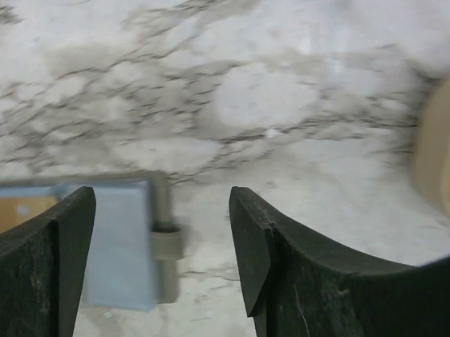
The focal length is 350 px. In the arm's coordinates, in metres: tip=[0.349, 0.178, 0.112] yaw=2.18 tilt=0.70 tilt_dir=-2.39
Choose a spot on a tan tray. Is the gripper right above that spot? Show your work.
Tan tray: pixel (431, 145)
Spot straight below the gripper: (184, 152)
Offset right in the image ≈ 0.151 m
Offset up in the image ≈ 0.010 m
Image right, in the arm's axes = (cos(yaw), sin(yaw)) = (cos(2.18), sin(2.18)) = (-0.572, 0.820)
Image up, in the arm's axes = (-sin(yaw), cos(yaw)) = (-0.820, -0.572)
Move = offset right · image right + offset up · image up = 0.151 · (-0.572, 0.820) + 0.010 · (-0.820, -0.572) = (-0.095, 0.118) m
New position = tip + move = (0.349, 0.178) + (-0.095, 0.118) = (0.254, 0.296) m
Length of the move = √((-0.095)² + 0.118²) = 0.151 m
Lined up (within 0.02 m)? 0.151 ≥ 0.02, so no
